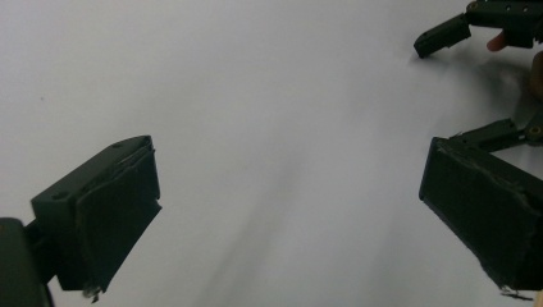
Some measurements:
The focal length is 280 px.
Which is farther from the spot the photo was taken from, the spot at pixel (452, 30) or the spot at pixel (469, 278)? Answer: spot at pixel (452, 30)
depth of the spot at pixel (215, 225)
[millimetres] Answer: 186
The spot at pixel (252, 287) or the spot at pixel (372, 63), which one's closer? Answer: spot at pixel (252, 287)
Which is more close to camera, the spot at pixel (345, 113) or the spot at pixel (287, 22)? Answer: spot at pixel (345, 113)
